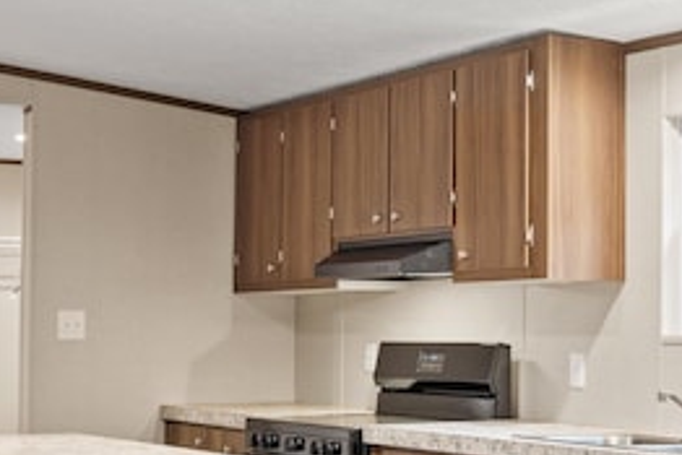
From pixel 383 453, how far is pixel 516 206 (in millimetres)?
893

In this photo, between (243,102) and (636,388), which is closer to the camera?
(636,388)

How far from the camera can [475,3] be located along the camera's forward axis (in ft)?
14.3

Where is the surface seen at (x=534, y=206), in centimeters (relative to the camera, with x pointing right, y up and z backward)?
(60, 6, -456)

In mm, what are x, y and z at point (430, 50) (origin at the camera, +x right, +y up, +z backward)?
(299, 598, -4974)

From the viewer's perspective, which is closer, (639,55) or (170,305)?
(639,55)

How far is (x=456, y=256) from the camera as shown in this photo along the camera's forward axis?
4856 millimetres

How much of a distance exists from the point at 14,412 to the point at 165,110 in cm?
212

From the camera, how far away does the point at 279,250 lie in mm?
5864

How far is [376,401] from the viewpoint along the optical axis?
18.6 ft

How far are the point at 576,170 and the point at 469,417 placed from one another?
3.24 feet

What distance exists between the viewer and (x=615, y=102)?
15.5ft

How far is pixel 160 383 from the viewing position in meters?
5.90

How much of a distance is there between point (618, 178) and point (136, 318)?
214cm

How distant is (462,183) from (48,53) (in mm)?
1640

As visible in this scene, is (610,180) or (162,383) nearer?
(610,180)

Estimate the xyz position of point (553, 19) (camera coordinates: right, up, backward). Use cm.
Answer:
(63, 62, -447)

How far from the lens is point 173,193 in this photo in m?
6.01

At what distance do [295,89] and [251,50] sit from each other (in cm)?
66

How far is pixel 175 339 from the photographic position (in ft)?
19.6

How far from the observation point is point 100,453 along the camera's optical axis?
3.37m
